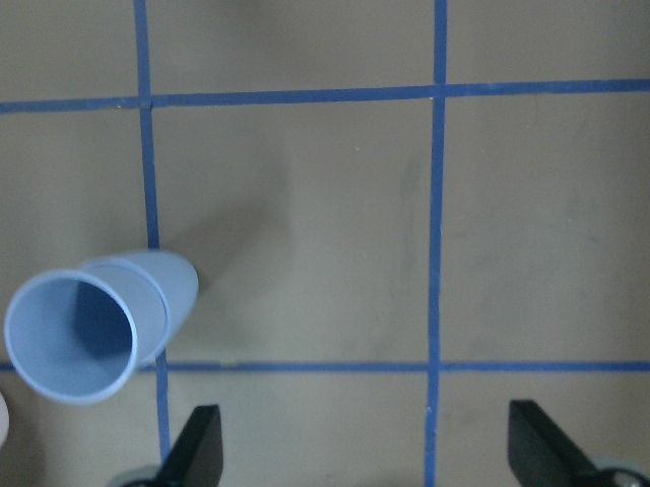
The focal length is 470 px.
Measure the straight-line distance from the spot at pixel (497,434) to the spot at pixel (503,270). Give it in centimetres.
~15.1 cm
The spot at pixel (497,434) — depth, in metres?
~0.423 m
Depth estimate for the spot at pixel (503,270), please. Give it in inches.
~15.7 in
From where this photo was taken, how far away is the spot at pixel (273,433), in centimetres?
~43.4 cm
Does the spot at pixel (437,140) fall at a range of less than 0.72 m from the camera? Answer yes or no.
yes
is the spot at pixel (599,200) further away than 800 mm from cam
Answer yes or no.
no
